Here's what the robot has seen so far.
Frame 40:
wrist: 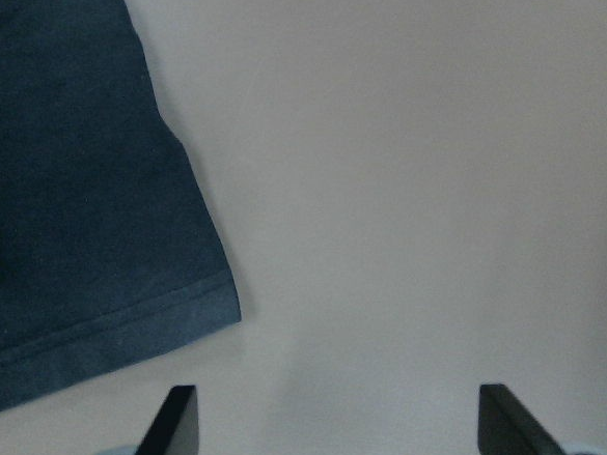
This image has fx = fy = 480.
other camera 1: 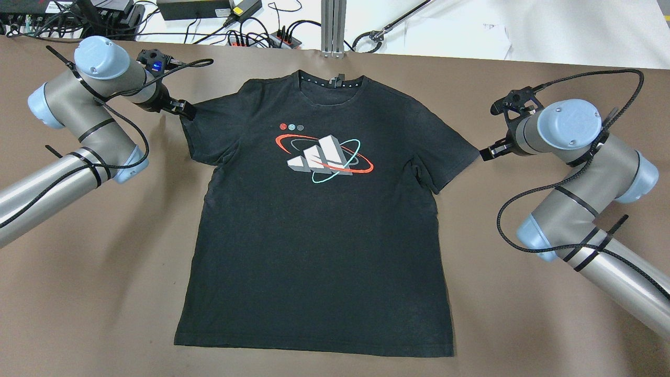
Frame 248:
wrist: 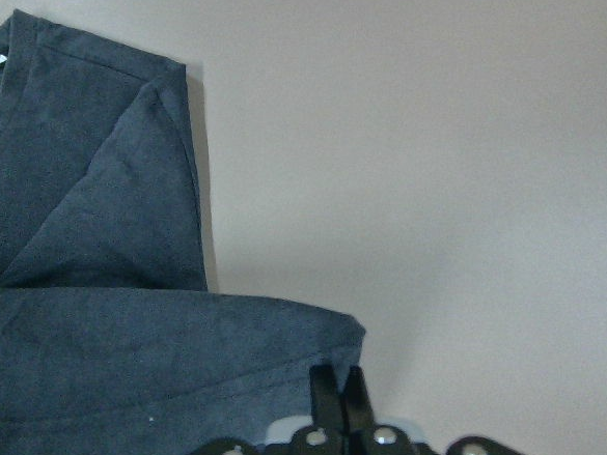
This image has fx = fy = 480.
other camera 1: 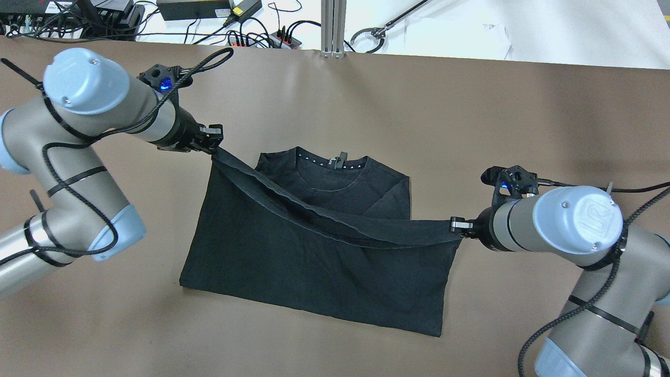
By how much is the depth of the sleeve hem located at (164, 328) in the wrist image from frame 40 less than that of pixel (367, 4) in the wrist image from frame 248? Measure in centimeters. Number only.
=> 12.0
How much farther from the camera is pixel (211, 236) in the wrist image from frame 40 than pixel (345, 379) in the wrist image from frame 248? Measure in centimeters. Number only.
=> 12.1
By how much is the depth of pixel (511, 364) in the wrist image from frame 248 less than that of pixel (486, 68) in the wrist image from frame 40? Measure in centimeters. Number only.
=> 8.4
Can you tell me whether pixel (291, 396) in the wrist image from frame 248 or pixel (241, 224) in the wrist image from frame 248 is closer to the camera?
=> pixel (291, 396) in the wrist image from frame 248
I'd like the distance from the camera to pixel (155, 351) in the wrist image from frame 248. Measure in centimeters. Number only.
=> 24.3
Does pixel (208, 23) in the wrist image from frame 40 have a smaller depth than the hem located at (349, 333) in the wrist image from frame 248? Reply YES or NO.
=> NO.
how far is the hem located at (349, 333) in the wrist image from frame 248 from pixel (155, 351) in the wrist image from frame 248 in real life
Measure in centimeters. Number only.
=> 11.0
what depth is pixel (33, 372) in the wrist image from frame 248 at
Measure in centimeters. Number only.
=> 26.5
